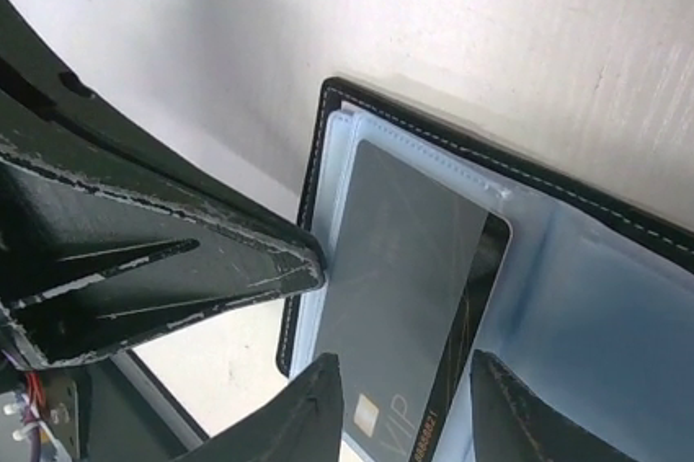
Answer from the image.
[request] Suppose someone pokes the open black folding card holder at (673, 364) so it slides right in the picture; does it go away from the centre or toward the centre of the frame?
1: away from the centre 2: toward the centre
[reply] 1
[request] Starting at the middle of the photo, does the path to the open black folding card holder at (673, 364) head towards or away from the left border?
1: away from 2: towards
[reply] 1
